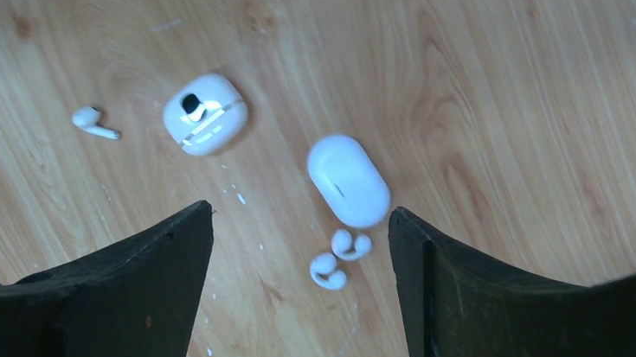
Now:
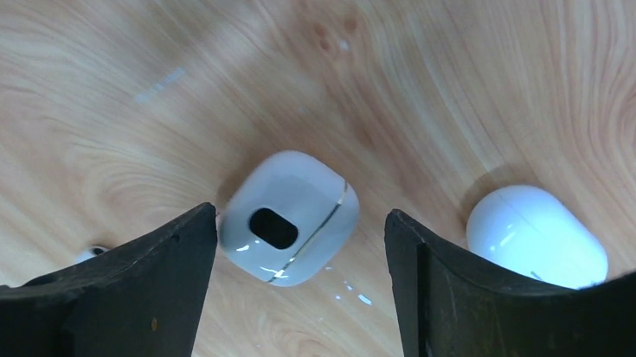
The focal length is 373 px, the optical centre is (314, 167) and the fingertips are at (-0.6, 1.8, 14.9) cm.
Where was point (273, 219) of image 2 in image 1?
[194, 101]
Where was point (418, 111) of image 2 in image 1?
[296, 79]
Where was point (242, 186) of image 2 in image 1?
[186, 86]
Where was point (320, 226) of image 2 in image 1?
[218, 114]
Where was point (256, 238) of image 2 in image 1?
[182, 109]
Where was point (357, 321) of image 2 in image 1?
[233, 217]
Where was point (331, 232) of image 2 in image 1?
[223, 124]
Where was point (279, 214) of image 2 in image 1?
[198, 99]
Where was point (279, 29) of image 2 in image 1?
[232, 13]
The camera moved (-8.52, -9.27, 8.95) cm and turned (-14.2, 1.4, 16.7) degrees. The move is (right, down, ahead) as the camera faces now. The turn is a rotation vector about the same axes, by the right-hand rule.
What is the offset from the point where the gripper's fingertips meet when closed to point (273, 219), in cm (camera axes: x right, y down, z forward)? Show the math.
In image 1: (194, 101)
Lens distortion: small
With the camera's turn undone = (194, 101) rotated by (14.2, -1.4, -16.7) degrees = (147, 43)
Shift in y = 43 - 219 = -176 px
Pixels from centre = 43 - 167 = -124 px
Depth = (focal length * move down - pixels from centre * move ahead) / shift = (373 * (-9.27) - (-124) * 8.95) / (-176) = (-3457.71 - (-1109.8)) / (-176) = -2347.91 / (-176) = 13.3 cm
Right of the camera = (x - centre x) * depth / focal length = (273 - 314) * 13.3 / 373 = -1.5 cm
Down from the camera = (y - centre y) * depth / focal length = (219 - 167) * 13.3 / 373 = 1.9 cm
Offset = (right, down, depth) - fingertips = (-1.5, 1.9, 13.3) - (-0.6, 1.8, 14.9) = (-0.9, 0.1, -1.6) cm
If I closed now, would that point be between the fingertips? maybe
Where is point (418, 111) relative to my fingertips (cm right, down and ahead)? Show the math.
In image 1: (296, 79)
Lens distortion: small
With the camera's turn undone = (296, 79) rotated by (14.2, -1.4, -16.7) degrees = (244, -14)
Shift in x = 244 - 418 = -174 px
Pixels from centre = 244 - 314 = -70 px
Depth = (focal length * move right - pixels from centre * move ahead) / shift = (373 * (-8.52) - (-70) * 8.95) / (-174) = (-3177.96 - (-626.5)) / (-174) = -2551.46 / (-174) = 14.7 cm
Right of the camera = (x - centre x) * depth / focal length = (418 - 314) * 14.7 / 373 = 4.1 cm
Down from the camera = (y - centre y) * depth / focal length = (111 - 167) * 14.7 / 373 = -2.2 cm
Offset = (right, down, depth) - fingertips = (4.1, -2.2, 14.7) - (-0.6, 1.8, 14.9) = (4.7, -4.0, -0.2) cm
If I closed now, would that point be between the fingertips? no
